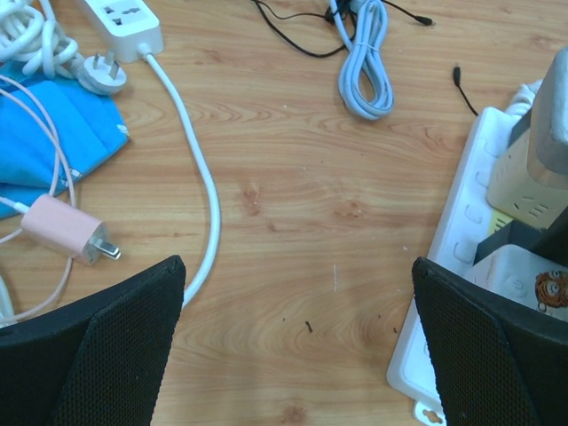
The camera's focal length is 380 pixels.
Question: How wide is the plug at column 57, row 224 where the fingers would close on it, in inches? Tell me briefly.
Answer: 1.2 in, roughly.

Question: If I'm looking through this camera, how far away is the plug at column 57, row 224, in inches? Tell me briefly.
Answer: 9.7 in, roughly.

